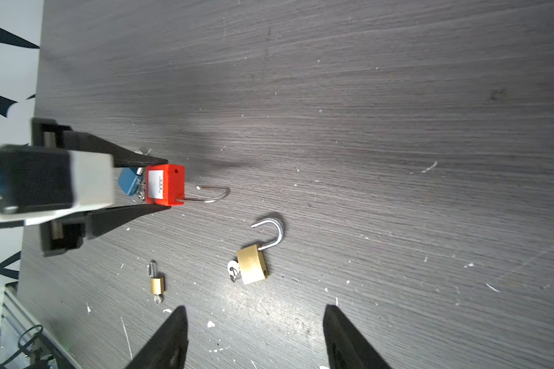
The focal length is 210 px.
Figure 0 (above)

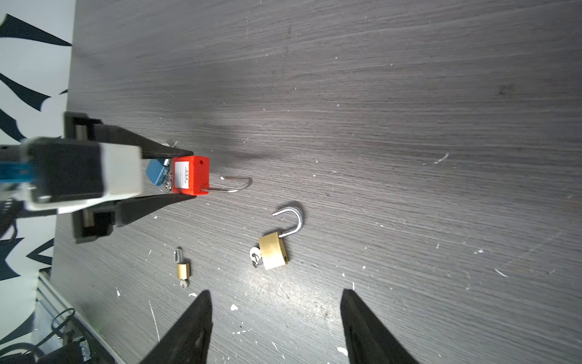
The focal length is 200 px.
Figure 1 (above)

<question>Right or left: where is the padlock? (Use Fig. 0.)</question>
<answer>left</answer>
